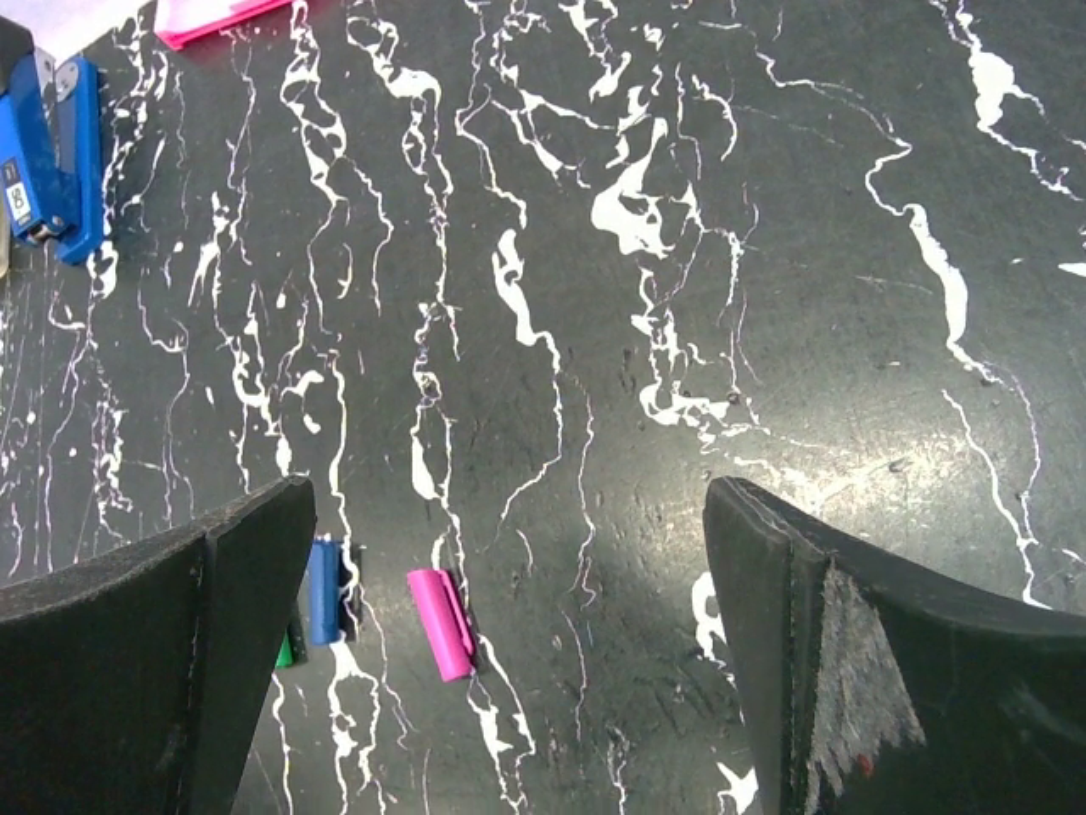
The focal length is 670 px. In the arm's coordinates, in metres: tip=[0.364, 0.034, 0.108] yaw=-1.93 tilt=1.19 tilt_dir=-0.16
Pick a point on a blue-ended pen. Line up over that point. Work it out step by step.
Blue-ended pen: at (326, 550)
Spot straight below the gripper: (629, 526)
Offset right in the picture ≈ -0.125 m
Offset up in the picture ≈ -0.006 m
Picture right, in the arm's axes = (cos(yaw), sin(yaw)) = (cos(-1.93), sin(-1.93)) = (-0.352, -0.936)
Picture up, in the arm's axes = (-sin(yaw), cos(yaw)) = (0.936, -0.352)
Move = offset right × picture right + offset up × picture up = -0.125 × (-0.352, -0.936) + (-0.006) × (0.936, -0.352) = (0.038, 0.119) m
Goal = tip + move = (0.364, 0.034) + (0.038, 0.119) = (0.402, 0.153) m
Length of the move = √(0.038² + 0.119²) = 0.125 m
Lined up before moving (within 0.02 m)? 0.125 ≥ 0.02, so no
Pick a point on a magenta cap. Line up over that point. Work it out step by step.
Magenta cap: at (431, 586)
Spot straight below the gripper: (629, 526)
Offset right in the picture ≈ -0.074 m
Offset up in the picture ≈ -0.020 m
Picture right, in the arm's axes = (cos(yaw), sin(yaw)) = (cos(-1.93), sin(-1.93)) = (-0.352, -0.936)
Picture up, in the arm's axes = (-sin(yaw), cos(yaw)) = (0.936, -0.352)
Move = offset right × picture right + offset up × picture up = -0.074 × (-0.352, -0.936) + (-0.020) × (0.936, -0.352) = (0.007, 0.076) m
Goal = tip + move = (0.364, 0.034) + (0.007, 0.076) = (0.371, 0.110) m
Length of the move = √(0.007² + 0.076²) = 0.076 m
Lined up before moving (within 0.02 m)? 0.076 ≥ 0.02, so no
